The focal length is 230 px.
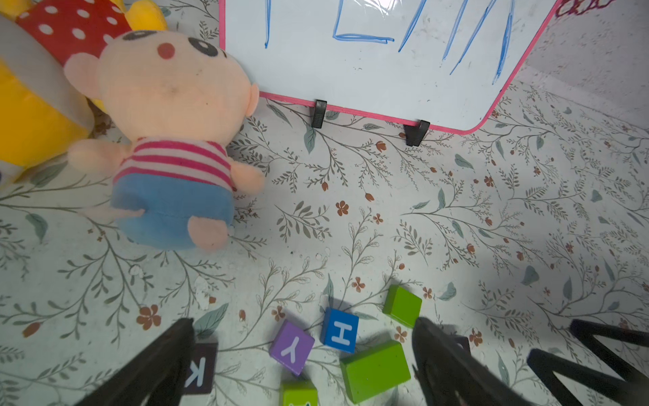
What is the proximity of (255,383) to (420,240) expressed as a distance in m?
0.220

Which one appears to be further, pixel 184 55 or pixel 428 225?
pixel 428 225

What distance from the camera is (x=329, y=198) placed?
26.2cm

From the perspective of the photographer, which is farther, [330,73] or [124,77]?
[330,73]

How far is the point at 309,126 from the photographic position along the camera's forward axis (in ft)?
0.944

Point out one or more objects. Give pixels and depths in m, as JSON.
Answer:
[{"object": "striped shirt", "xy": [168, 144], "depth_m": 0.167}]

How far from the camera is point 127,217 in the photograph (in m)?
0.142

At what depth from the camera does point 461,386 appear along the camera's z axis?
6.7 cm

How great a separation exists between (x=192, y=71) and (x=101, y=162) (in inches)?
3.45

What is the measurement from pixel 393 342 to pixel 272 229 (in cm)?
15.8

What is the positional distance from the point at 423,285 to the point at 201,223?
0.237 m

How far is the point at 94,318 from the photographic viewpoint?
0.575ft

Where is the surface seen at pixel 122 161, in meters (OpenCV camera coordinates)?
(-0.135, -0.027, 0.165)

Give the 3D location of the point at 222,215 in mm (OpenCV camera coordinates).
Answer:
(-67, 10, 176)

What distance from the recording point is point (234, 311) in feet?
0.666

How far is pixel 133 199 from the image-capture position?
0.486 ft

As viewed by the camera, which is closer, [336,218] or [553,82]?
[336,218]

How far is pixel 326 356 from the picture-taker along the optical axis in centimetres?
21.0
